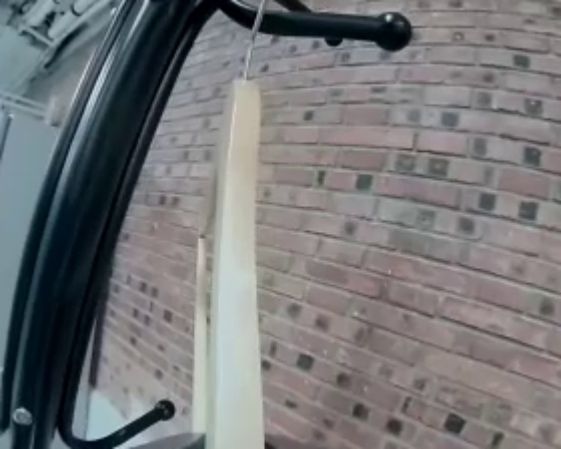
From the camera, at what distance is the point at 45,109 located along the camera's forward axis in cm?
175.6

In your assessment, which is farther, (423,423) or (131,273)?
(131,273)

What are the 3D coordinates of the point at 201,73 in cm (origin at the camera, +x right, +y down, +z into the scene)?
(-29.1, -59.9, 112.1)

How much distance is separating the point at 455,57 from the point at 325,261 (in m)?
0.608

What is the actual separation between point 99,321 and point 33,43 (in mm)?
2268

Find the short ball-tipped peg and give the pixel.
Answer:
(335,21)

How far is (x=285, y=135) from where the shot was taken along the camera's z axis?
87.7cm

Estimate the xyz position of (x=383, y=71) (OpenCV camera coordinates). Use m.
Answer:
(0.275, -0.404, 0.771)

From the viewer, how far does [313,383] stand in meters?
0.700

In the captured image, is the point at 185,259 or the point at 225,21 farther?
the point at 225,21

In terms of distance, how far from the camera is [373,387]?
0.632 meters

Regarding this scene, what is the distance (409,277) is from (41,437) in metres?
0.686

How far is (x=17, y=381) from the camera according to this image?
0.119 m

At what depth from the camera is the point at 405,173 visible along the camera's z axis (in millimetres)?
701

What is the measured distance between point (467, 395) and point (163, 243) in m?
1.023

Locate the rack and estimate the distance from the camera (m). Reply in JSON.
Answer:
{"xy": [117, 139], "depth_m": 0.140}

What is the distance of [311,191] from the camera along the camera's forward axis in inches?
31.79

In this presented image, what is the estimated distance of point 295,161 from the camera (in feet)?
2.777

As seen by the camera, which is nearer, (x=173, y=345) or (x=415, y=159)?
(x=415, y=159)
